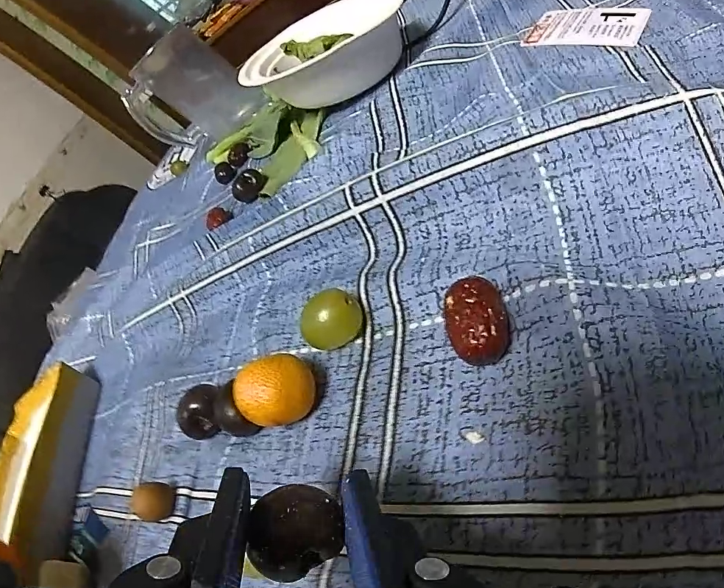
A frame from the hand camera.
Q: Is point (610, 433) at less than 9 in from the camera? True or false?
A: True
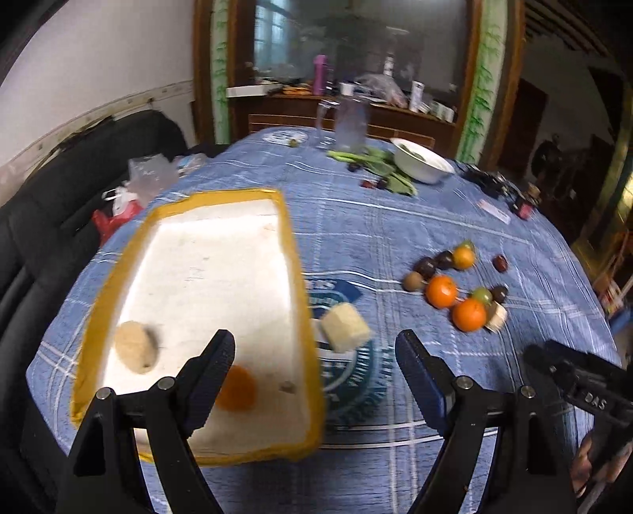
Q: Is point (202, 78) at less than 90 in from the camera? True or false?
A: True
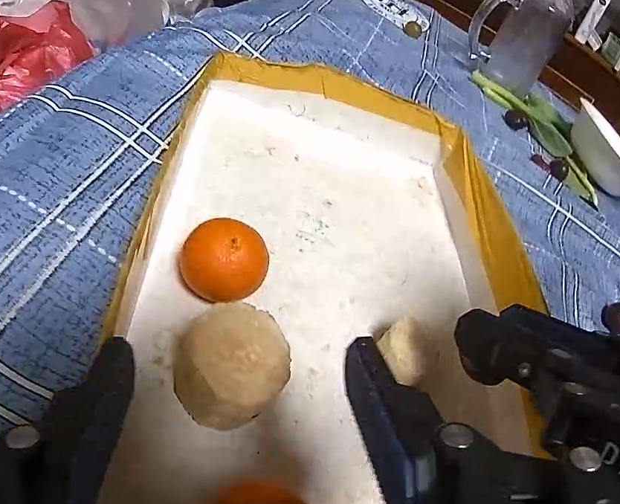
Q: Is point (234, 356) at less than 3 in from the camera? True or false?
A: False
